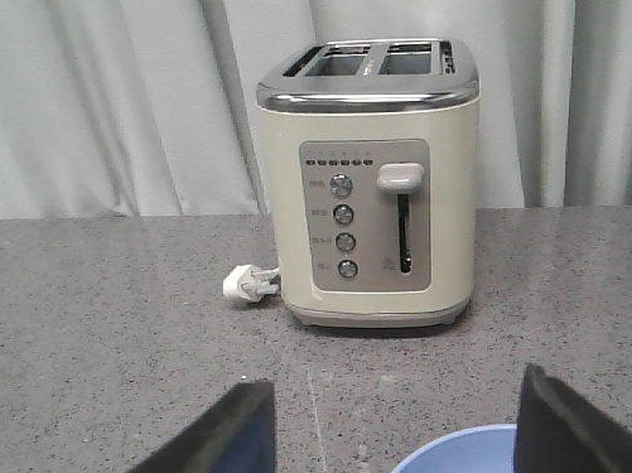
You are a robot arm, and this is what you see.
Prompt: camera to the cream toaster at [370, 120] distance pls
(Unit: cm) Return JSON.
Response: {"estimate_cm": 38.1}

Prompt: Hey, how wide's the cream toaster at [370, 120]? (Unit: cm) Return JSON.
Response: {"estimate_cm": 14.2}

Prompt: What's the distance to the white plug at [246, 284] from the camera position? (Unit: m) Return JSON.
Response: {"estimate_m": 0.500}

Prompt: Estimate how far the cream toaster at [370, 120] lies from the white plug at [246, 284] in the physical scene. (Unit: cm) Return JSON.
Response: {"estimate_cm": 18.9}

